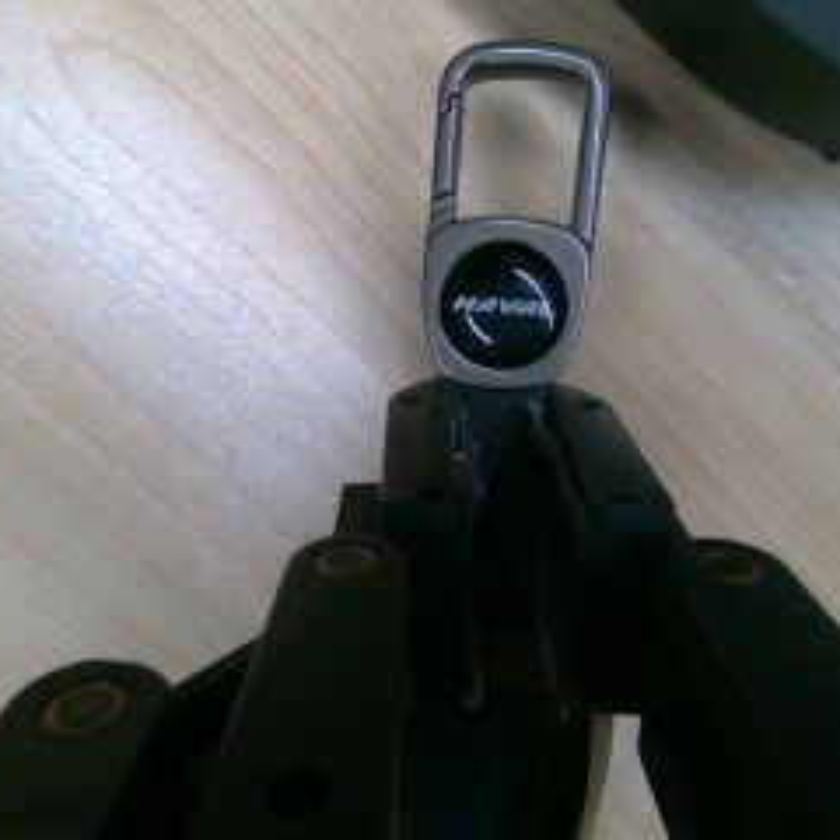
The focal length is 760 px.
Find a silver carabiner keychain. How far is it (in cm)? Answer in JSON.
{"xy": [505, 264], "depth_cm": 7.8}
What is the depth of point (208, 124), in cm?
11.2
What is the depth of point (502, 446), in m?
0.089
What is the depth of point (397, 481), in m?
0.079
